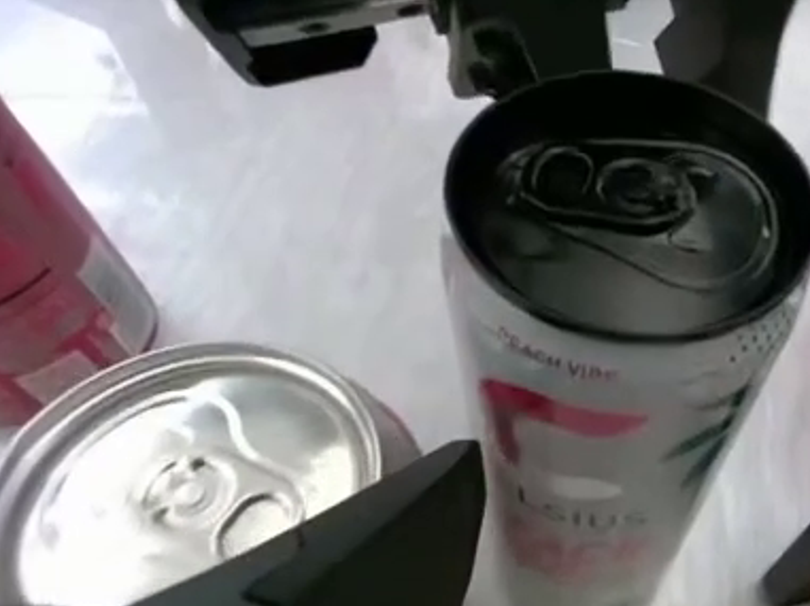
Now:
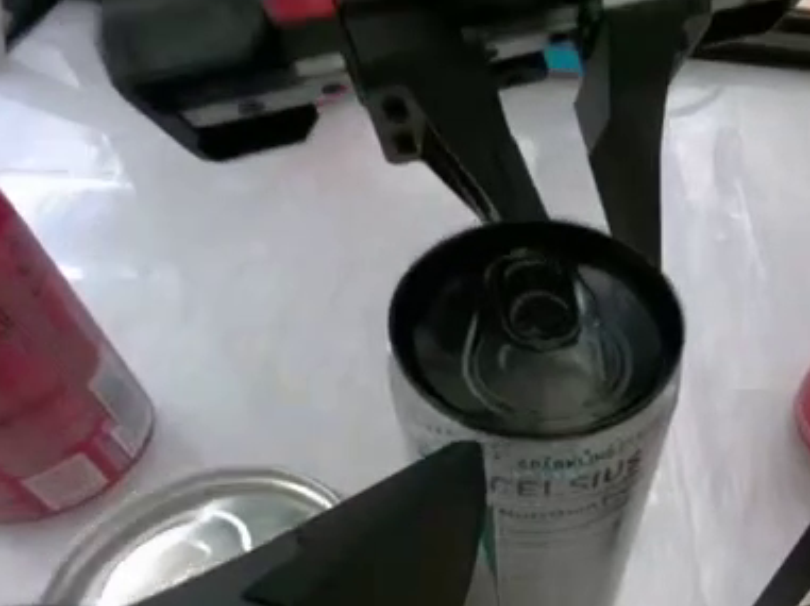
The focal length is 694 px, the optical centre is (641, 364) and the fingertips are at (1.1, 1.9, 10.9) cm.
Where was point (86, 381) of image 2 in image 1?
[74, 270]
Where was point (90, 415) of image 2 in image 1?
[82, 308]
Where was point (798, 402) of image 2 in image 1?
out of view
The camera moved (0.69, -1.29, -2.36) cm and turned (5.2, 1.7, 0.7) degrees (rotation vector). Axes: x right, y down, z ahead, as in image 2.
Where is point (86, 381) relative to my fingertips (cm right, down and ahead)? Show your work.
In image 1: (74, 270)
Lens distortion: small
With the camera's turn undone = (74, 270) rotated by (-5.2, -1.7, -0.7) degrees = (43, 339)
Shift in x = 43 - 86 = -43 px
Pixels from centre = 43 - 641 = -598 px
Depth = (focal length · move right - pixels from centre · move ahead) / shift = (694 · 0.69 - (-598) · (-2.36)) / (-43) = (478.86 - 1411.28) / (-43) = -932.42 / (-43) = 21.7 cm
Right of the camera ≈ -17.6 cm
Down from the camera ≈ 0.5 cm
Offset = (right, down, depth) - fingertips = (-17.6, 0.5, 21.7) - (1.1, 1.9, 10.9) = (-18.7, -1.4, 10.8) cm
If I closed now, would that point be between the fingertips? no
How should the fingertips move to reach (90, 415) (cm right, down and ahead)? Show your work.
In image 1: (82, 308)
Lens distortion: small
With the camera's turn undone = (82, 308) rotated by (-5.2, -1.7, -0.7) degrees = (49, 378)
Shift in x = 49 - 90 = -41 px
Pixels from centre = 49 - 641 = -592 px
Depth = (focal length · move right - pixels from centre · move ahead) / shift = (694 · 0.69 - (-592) · (-2.36)) / (-41) = (478.86 - 1397.12) / (-41) = -918.26 / (-41) = 22.4 cm
Right of the camera ≈ -18.0 cm
Down from the camera ≈ 1.7 cm
Offset = (right, down, depth) - fingertips = (-18.0, 1.7, 22.4) - (1.1, 1.9, 10.9) = (-19.1, -0.2, 11.5) cm
If I closed now, would that point be between the fingertips? no
